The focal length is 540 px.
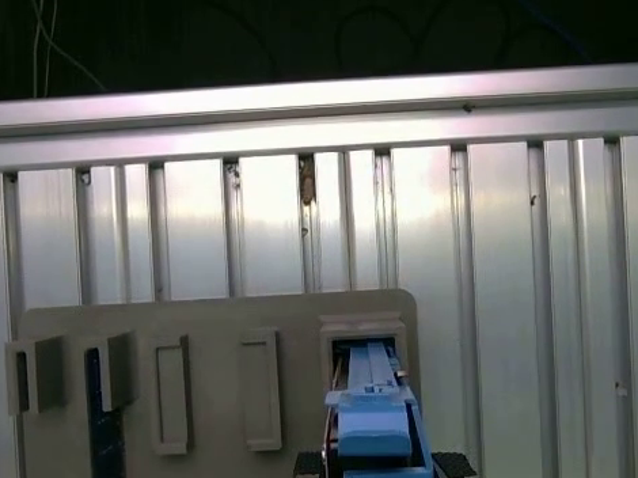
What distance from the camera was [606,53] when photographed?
3.585ft

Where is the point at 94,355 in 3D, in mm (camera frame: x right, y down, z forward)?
(-107, 56, 258)

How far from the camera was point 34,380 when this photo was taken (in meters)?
0.258

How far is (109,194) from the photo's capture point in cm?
29.2

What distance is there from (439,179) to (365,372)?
5.31 inches

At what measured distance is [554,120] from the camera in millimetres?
278

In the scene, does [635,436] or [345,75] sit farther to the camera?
[345,75]

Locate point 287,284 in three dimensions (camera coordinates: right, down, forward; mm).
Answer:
(-16, 24, 282)

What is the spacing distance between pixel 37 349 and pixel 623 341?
0.971ft

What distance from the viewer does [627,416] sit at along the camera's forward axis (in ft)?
0.883

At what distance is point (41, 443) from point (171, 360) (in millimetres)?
87

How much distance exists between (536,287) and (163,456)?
214 mm

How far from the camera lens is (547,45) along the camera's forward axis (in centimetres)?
110.1

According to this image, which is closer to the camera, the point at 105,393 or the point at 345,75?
the point at 105,393

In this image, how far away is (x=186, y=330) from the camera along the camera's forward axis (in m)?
0.276

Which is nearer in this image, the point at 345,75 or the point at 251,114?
the point at 251,114

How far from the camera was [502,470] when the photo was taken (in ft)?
0.887
